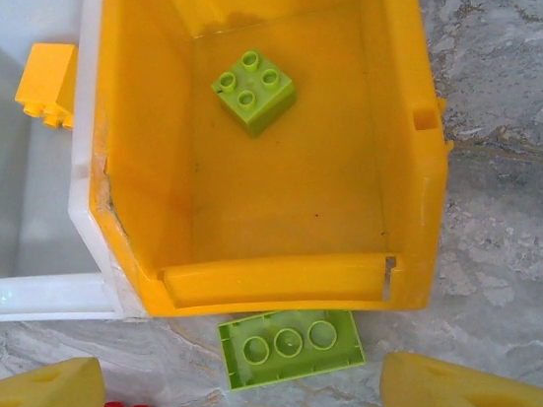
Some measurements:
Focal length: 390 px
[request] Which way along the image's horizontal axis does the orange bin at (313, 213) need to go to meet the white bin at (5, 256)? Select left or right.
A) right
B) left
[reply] B
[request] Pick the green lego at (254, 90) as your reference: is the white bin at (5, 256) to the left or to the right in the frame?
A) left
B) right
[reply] A
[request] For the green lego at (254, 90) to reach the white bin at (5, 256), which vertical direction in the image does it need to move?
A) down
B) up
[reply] A
